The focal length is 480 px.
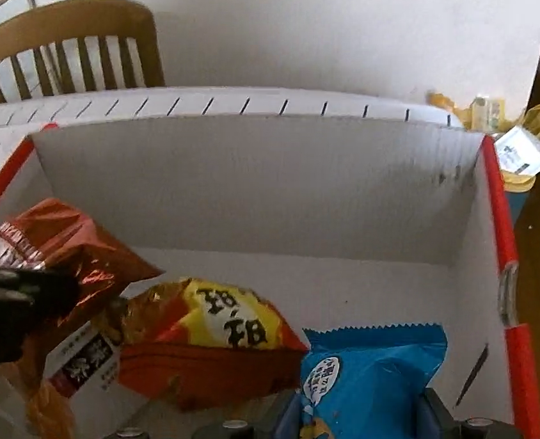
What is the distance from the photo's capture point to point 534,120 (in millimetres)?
1014

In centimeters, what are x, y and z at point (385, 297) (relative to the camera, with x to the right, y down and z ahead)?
(7.0, 4.7, 28.2)

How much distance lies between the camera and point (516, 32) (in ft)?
3.056

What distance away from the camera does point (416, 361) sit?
0.413 feet

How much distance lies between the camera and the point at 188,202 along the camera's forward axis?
297 millimetres

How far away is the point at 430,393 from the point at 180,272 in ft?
0.729

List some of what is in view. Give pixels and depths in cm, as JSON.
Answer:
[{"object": "blue plastic cookie packet", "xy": [362, 410], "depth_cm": 12.2}, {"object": "white cardboard box", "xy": [259, 181], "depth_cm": 27.6}]

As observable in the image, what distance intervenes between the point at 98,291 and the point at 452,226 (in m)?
0.195

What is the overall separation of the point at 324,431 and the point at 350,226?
0.570ft

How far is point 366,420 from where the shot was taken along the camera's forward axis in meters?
0.120

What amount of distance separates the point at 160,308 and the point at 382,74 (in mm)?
1028

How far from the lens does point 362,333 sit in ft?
0.457

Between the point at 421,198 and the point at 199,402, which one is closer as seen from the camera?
the point at 199,402

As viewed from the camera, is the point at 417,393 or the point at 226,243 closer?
the point at 417,393

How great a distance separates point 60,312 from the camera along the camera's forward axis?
0.178 meters

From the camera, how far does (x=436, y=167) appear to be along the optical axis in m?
0.243

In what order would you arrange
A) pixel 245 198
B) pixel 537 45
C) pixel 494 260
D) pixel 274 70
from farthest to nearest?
1. pixel 274 70
2. pixel 537 45
3. pixel 245 198
4. pixel 494 260

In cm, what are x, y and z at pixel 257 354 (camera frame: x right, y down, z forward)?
(-0.6, 5.8, 20.3)
